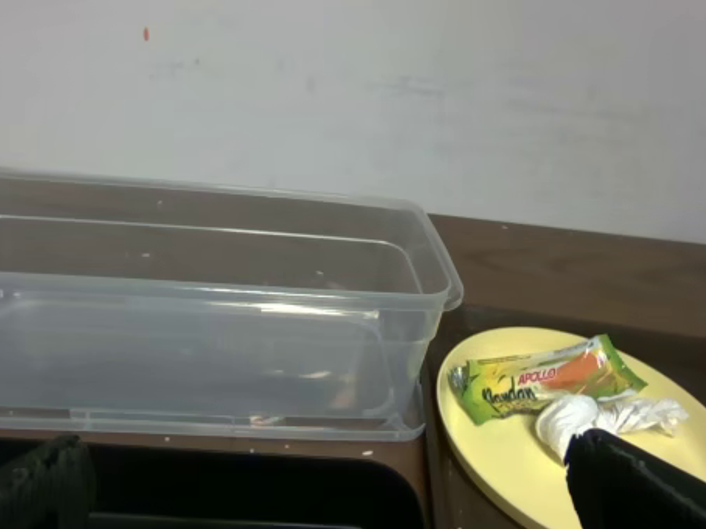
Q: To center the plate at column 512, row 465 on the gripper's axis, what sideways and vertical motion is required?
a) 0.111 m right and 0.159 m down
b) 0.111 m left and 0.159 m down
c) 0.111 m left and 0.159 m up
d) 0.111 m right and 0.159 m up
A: a
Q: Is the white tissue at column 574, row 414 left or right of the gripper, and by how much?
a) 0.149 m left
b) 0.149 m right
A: b
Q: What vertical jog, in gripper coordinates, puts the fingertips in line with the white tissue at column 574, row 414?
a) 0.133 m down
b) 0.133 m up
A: a
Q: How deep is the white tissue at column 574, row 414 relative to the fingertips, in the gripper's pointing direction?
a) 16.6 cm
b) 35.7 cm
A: a
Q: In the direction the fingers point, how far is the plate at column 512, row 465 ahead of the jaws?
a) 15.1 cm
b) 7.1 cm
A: a
